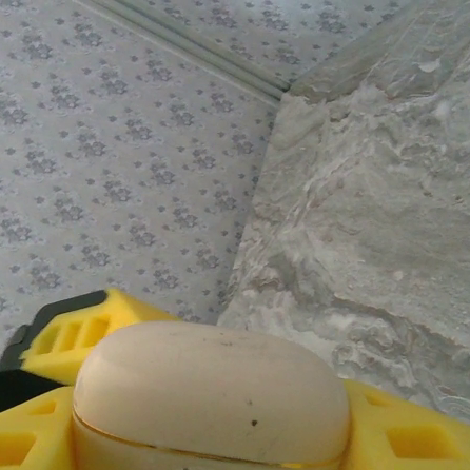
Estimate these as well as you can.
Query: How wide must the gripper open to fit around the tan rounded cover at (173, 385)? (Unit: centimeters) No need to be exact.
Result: I'd estimate 2 centimeters.
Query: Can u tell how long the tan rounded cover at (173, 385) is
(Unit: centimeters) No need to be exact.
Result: Roughly 5 centimeters.
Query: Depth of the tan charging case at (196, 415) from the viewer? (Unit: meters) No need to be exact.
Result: Approximately 0.07 meters.
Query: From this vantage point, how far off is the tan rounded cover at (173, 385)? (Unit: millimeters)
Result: About 69 millimeters.
